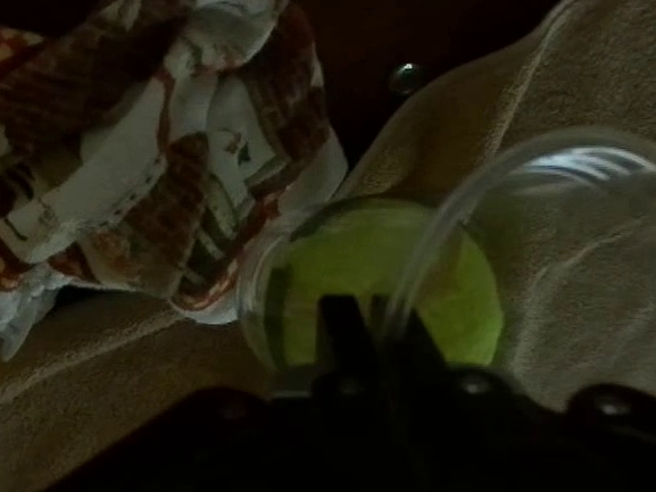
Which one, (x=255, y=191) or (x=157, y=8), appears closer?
(x=157, y=8)

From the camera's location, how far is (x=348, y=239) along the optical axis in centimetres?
19.1

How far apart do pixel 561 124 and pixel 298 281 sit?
0.35m

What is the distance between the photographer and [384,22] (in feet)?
1.39

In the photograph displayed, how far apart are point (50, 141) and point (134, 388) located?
241mm

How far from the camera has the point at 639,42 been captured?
482mm

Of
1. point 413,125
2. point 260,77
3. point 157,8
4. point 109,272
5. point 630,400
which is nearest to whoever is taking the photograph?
point 630,400

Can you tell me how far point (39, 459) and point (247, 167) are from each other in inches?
11.36

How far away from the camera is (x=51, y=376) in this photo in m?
0.50

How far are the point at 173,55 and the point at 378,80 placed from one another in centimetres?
14.6

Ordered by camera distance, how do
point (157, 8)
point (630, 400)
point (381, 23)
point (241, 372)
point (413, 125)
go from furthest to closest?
point (241, 372), point (413, 125), point (381, 23), point (157, 8), point (630, 400)

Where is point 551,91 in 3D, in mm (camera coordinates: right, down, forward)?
(123, -86, 483)

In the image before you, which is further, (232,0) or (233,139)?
(233,139)

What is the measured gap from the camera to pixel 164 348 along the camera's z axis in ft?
1.69

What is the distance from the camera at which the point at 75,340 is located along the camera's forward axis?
18.24 inches

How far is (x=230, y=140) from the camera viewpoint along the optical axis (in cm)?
36.7

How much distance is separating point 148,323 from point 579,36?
0.925 feet

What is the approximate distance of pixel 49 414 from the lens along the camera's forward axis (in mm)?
521

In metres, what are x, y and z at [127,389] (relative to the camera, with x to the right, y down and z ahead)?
(-0.129, 0.093, 0.528)

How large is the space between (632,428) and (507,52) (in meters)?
0.35

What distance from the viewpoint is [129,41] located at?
321 millimetres

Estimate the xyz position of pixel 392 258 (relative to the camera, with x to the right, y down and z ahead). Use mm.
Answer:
(14, 3, 184)

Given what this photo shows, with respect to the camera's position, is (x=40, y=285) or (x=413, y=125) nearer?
(x=40, y=285)
